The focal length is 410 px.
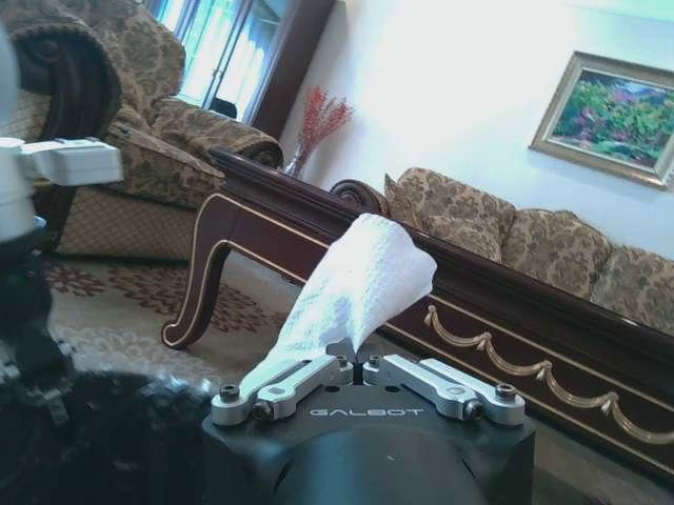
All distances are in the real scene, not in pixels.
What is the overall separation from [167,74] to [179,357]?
148.9cm

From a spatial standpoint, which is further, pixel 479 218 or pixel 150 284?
pixel 479 218

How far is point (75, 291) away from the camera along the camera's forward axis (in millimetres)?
1104

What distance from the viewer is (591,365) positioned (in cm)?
69.5

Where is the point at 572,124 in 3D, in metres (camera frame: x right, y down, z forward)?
(1.507, -0.818, 2.561)

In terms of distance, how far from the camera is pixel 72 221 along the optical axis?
1.186 metres

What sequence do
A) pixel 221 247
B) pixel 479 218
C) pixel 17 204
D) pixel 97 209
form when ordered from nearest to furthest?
pixel 17 204 < pixel 221 247 < pixel 97 209 < pixel 479 218

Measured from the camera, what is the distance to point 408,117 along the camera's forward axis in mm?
2965

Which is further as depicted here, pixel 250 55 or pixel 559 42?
pixel 250 55

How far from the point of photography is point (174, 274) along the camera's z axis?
1.608 meters

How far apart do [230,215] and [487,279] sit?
1.950ft

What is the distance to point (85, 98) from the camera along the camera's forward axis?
1.049 meters

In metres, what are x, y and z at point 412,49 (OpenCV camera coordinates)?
(0.585, -1.492, 2.978)

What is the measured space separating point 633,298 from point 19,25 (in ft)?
8.634

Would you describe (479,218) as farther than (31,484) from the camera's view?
Yes

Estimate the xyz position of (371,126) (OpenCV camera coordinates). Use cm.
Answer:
(29.3, -95.6, 306.5)

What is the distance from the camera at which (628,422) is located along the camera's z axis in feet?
2.215

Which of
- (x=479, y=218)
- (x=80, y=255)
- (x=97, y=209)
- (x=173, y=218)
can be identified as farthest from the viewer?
(x=479, y=218)

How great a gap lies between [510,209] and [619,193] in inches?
26.92

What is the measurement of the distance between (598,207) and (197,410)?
279.3 cm

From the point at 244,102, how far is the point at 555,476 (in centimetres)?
295.8

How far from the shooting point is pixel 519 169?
266.8 centimetres

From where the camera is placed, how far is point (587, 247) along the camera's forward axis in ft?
7.417
